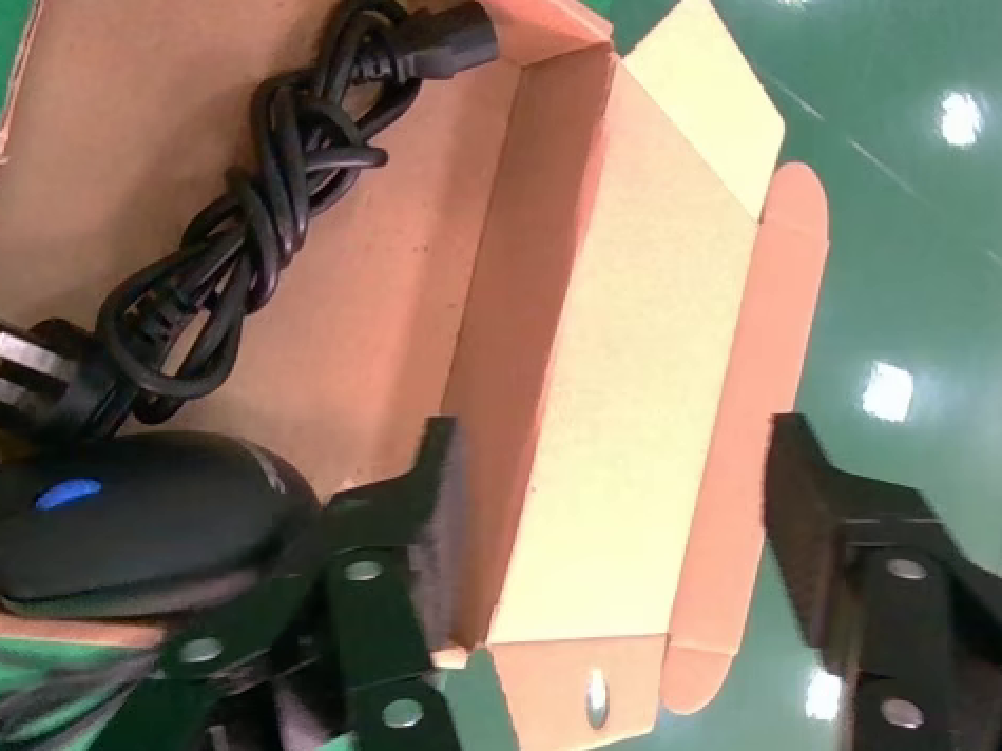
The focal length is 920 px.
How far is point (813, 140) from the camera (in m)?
1.507
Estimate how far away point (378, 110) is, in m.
0.326
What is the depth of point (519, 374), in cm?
34.7
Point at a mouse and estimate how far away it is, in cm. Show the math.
Position in the image: (127, 526)
Edge pixels: (124, 437), (149, 615)
Size in the image = √((149 - 124)² + (615 - 437)²) = 180 px
Real size ≈ 5.1 cm
Depth = focal length · real size / size in the image = 920 · 5.1 / 180 = 26.1 cm
